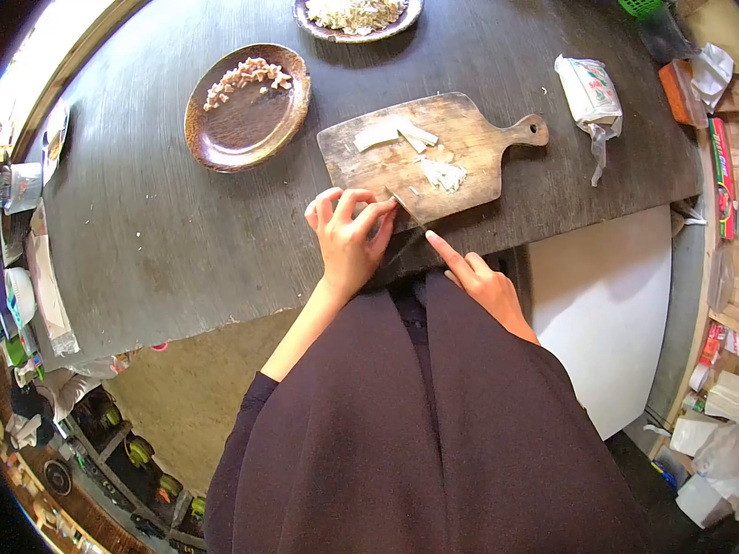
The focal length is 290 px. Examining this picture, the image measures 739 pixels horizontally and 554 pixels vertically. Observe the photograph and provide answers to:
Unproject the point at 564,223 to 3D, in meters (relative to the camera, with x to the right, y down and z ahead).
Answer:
(0.301, -0.084, 0.364)

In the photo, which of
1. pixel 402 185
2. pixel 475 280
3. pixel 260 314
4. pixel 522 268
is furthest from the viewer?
pixel 522 268

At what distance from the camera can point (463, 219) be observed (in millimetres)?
369

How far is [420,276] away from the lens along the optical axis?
1.218 feet

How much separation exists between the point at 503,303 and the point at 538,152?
0.786ft

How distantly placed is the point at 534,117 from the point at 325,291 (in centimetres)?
38.3

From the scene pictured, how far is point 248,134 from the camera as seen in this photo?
13.17 inches

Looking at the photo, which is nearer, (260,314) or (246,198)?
(246,198)

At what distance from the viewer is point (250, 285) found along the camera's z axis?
39.9 cm

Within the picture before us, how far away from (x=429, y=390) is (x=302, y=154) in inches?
12.69

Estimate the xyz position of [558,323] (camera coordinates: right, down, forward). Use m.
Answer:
(0.391, 0.100, 0.496)

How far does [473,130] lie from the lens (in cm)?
32.3

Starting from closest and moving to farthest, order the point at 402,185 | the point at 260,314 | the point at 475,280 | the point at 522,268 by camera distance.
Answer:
the point at 475,280 → the point at 402,185 → the point at 260,314 → the point at 522,268

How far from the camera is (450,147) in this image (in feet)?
1.087

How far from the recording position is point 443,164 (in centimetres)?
33.8

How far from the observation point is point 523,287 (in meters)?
0.524

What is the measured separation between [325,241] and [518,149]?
11.78 inches

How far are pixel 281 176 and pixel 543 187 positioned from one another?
1.242 feet

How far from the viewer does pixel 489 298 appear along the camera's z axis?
29.9cm

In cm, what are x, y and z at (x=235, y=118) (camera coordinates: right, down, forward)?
(-19.5, -22.1, 32.7)

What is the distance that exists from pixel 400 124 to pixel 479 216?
0.164m

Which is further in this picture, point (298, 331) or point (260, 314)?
point (260, 314)
